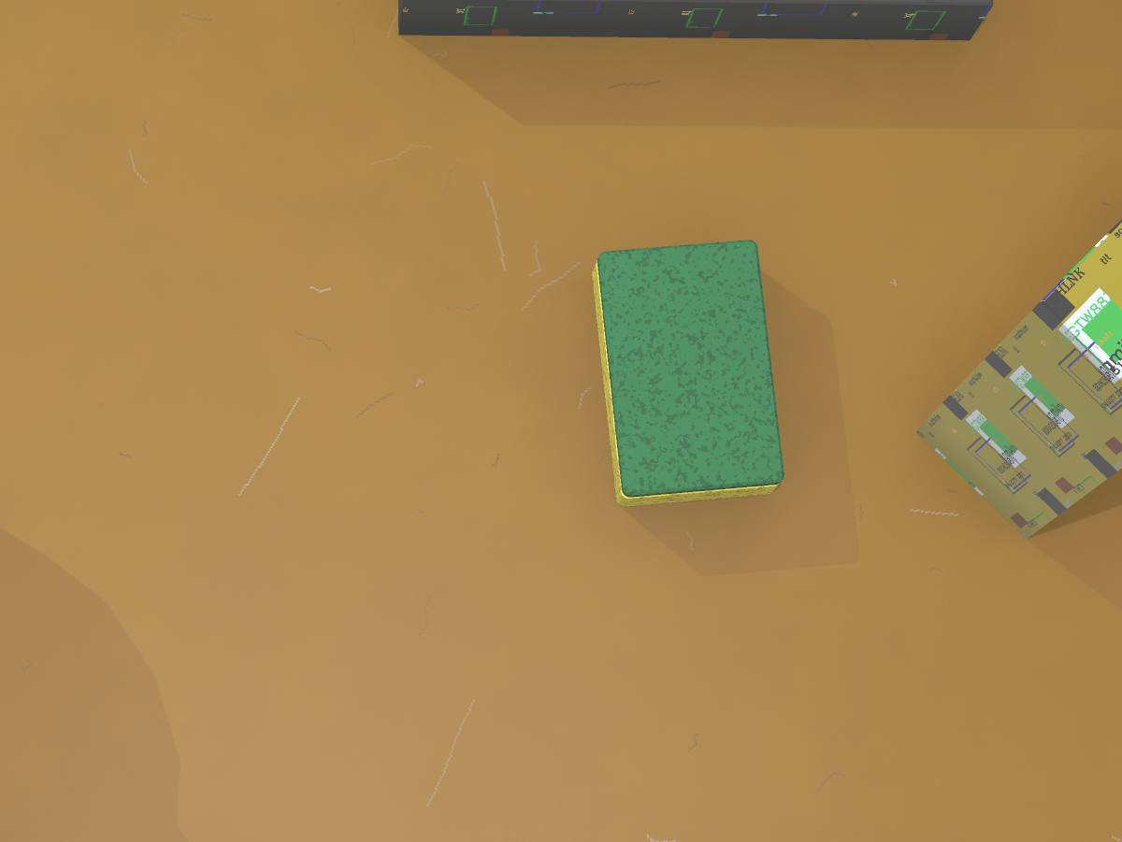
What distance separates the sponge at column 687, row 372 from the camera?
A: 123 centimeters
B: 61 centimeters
A
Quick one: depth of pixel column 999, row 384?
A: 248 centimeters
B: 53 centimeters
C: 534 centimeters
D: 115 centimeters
D
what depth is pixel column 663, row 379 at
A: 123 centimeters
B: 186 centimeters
A
